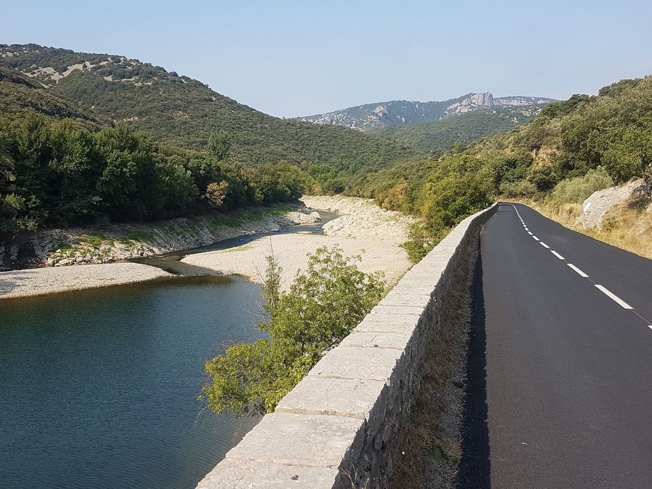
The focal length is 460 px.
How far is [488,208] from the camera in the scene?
40.3 metres

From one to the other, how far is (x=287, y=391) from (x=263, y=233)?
183 ft

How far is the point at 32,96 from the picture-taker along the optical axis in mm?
71154

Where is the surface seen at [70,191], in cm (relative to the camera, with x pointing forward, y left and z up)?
(4083, 2237, 466)

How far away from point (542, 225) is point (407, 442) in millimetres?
28182

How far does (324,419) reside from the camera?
2.88 m

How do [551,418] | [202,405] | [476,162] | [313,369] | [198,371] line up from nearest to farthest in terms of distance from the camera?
[313,369] < [551,418] < [202,405] < [198,371] < [476,162]

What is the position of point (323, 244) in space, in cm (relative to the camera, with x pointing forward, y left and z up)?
(4799, 29, 0)

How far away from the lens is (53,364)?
16.9m

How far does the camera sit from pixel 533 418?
4.56 meters

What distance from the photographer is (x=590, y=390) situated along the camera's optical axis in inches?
203

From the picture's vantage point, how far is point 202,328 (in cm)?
2111

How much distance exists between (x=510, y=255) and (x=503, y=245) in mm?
3035

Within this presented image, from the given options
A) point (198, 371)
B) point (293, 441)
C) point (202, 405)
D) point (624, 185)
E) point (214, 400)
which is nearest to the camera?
point (293, 441)

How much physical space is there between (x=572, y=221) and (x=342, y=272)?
80.7ft

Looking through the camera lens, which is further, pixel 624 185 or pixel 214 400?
pixel 624 185

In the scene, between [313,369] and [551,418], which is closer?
[313,369]

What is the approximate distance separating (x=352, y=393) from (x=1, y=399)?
15.5 metres

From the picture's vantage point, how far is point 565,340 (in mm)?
6856

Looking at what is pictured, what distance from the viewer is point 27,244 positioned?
37117 mm

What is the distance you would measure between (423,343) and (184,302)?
22840 millimetres

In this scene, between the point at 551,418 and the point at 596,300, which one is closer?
the point at 551,418

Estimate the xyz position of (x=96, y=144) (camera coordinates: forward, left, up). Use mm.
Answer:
(43052, 21222, 9290)
